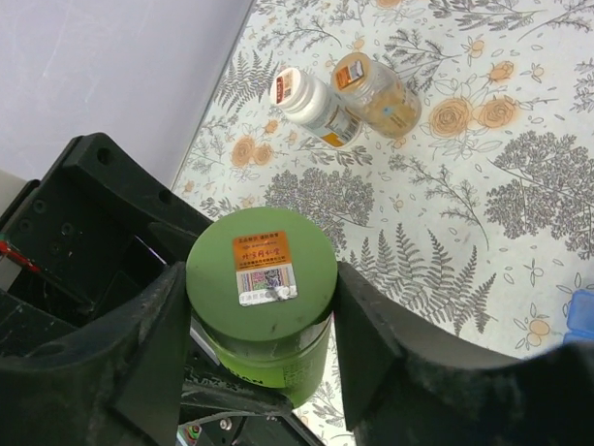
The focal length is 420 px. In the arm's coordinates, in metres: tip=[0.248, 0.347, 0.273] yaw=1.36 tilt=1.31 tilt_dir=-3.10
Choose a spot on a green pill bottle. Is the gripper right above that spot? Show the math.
Green pill bottle: pixel (262, 264)
Going straight down, the gripper lands at: (489, 323)
Gap right in the picture ~ 0.010 m (as if seen from straight overhead; perspective puts the point's pixel left of the landing spot)
Gap up in the picture ~ -0.001 m
Picture right, in the arm's axes = (cos(yaw), sin(yaw)) = (cos(1.36), sin(1.36)) = (0.209, 0.978)
Picture up, in the arm's axes = (-sin(yaw), cos(yaw)) = (-0.978, 0.209)
Move = gap right * picture right + gap up * picture up = 0.010 * (0.209, 0.978) + (-0.001) * (-0.978, 0.209) = (0.003, 0.010) m
New position = tip + move = (0.248, 0.347) + (0.003, 0.010) = (0.251, 0.357) m
Distance to move = sqrt(0.003**2 + 0.010**2) = 0.010 m
Lined up (within 0.02 m)? 0.010 < 0.02, so yes
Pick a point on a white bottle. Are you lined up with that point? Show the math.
White bottle: pixel (313, 107)
Going straight down, the gripper lands at: (489, 323)
Gap right in the picture ~ -0.100 m
Gap up in the picture ~ 0.204 m
Picture right, in the arm's axes = (cos(yaw), sin(yaw)) = (cos(1.36), sin(1.36)) = (0.209, 0.978)
Picture up, in the arm's axes = (-sin(yaw), cos(yaw)) = (-0.978, 0.209)
Move = gap right * picture right + gap up * picture up = -0.100 * (0.209, 0.978) + 0.204 * (-0.978, 0.209) = (-0.220, -0.055) m
New position = tip + move = (0.248, 0.347) + (-0.220, -0.055) = (0.028, 0.292) m
Distance to move = sqrt((-0.220)**2 + (-0.055)**2) = 0.227 m
Lined up (within 0.02 m)? 0.227 >= 0.02, so no
